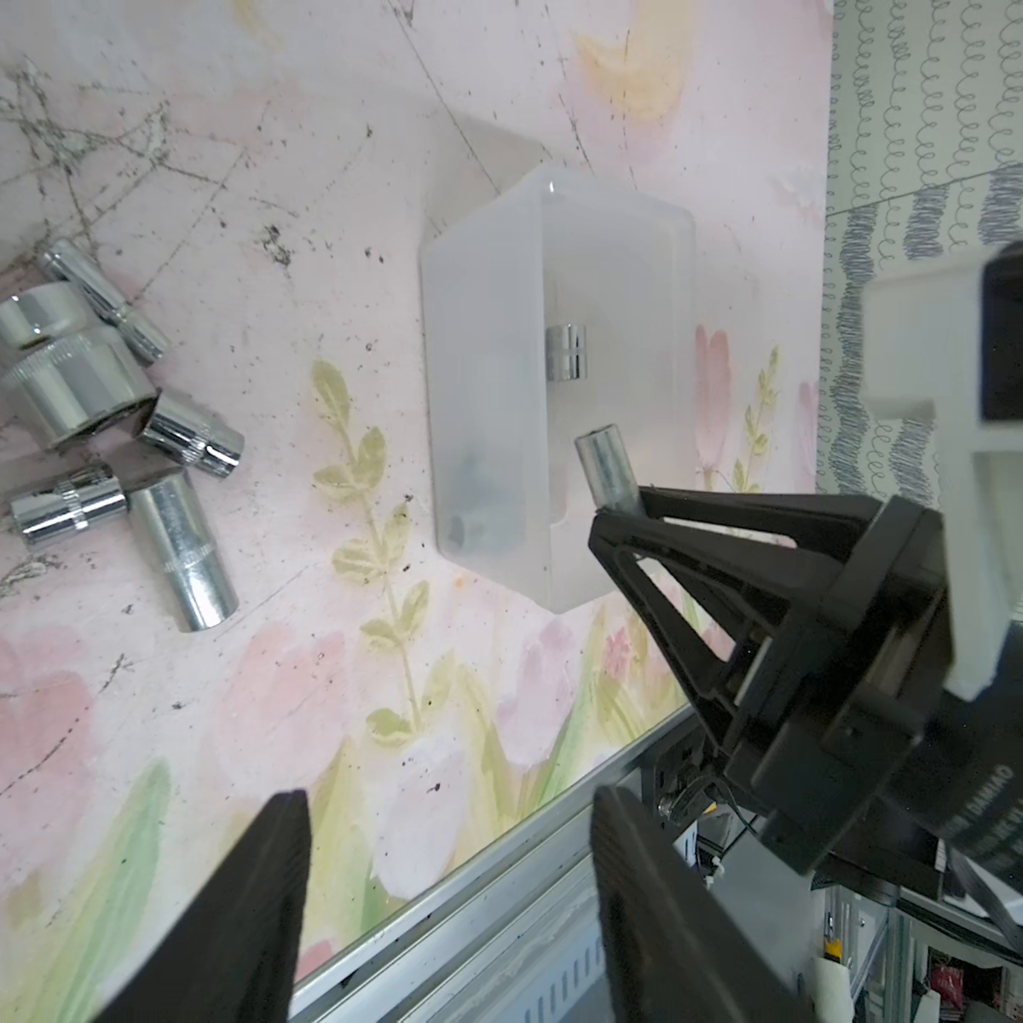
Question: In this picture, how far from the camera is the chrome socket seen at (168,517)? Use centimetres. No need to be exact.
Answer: 17 cm

